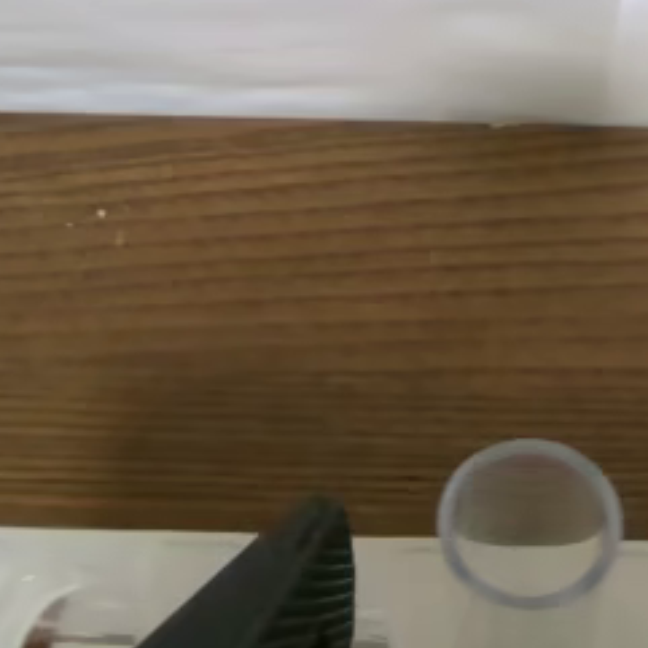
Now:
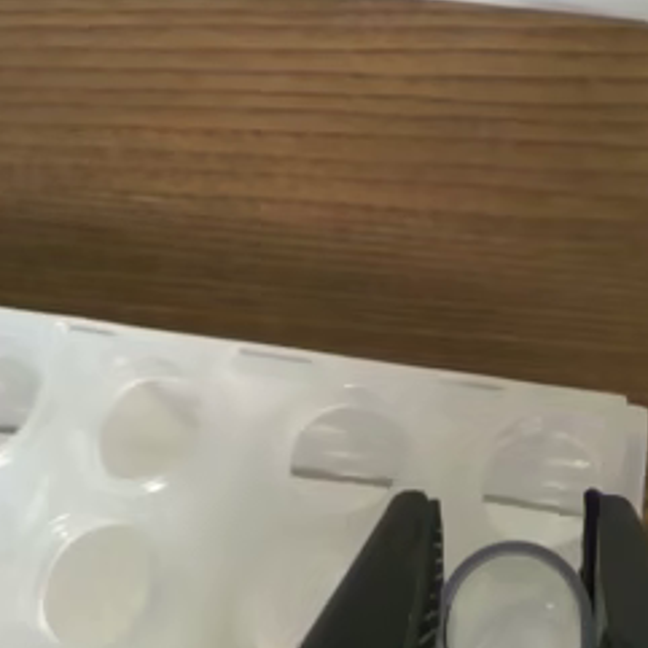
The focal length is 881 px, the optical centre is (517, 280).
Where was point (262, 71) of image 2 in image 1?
[449, 222]
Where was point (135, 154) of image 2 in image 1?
[326, 328]
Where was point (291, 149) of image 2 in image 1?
[496, 309]
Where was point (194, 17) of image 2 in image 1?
[366, 168]
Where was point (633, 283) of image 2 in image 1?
out of view
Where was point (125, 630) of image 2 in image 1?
out of view
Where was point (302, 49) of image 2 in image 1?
[488, 195]
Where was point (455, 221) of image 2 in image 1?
out of view
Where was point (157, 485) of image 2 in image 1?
out of view
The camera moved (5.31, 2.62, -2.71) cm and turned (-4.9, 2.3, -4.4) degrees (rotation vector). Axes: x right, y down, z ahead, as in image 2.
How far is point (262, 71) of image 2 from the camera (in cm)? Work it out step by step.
Match in image 1: (449, 222)
Lens distortion: small
Without the rotation = (449, 222) rotated by (4.9, -2.3, 4.4) degrees = (420, 139)
Parallax in x = 420 - 262 = 158 px
Pixels from centre = 420 - 517 = -97 px
Depth = (focal length * move right - pixels from centre * move ahead) / parallax = (881 * 5.31 - (-97) * (-2.71)) / 158 = (4678.11 - 262.87) / 158 = 4415.24 / 158 = 27.9 cm
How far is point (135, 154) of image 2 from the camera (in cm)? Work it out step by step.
Match in image 1: (326, 328)
Lens distortion: small
Without the rotation = (326, 328) rotated by (4.9, -2.3, 4.4) degrees = (288, 236)
Parallax in x = 288 - 135 = 153 px
Pixels from centre = 288 - 517 = -229 px
Depth = (focal length * move right - pixels from centre * move ahead) / parallax = (881 * 5.31 - (-229) * (-2.71)) / 153 = (4678.11 - 620.59) / 153 = 4057.52 / 153 = 26.5 cm
